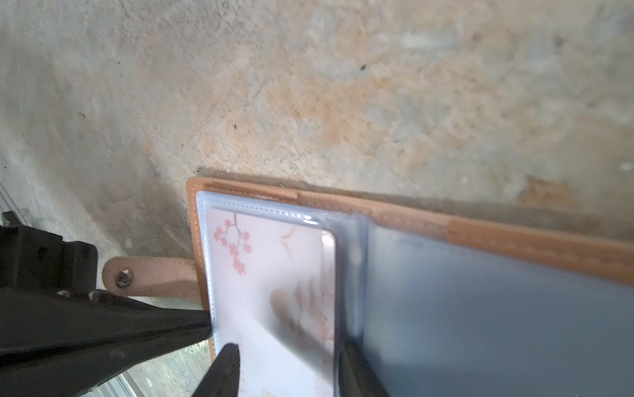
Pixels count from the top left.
the spot at pixel (x=72, y=203)-the snap strap seen at (x=148, y=278) closer to camera	snap strap seen at (x=148, y=278)
the spot at pixel (x=379, y=104)-the spot at pixel (x=90, y=166) closer to camera	spot at pixel (x=379, y=104)
the spot at pixel (x=536, y=394)-the spot at pixel (x=97, y=126) closer to camera	spot at pixel (x=536, y=394)
the spot at pixel (x=430, y=31) observed depth (centimeters)	7
the spot at pixel (x=519, y=106) depth (centimeters)	7
est. distance the spot at pixel (x=90, y=166) to the snap strap seen at (x=148, y=278) (centimeters)	10
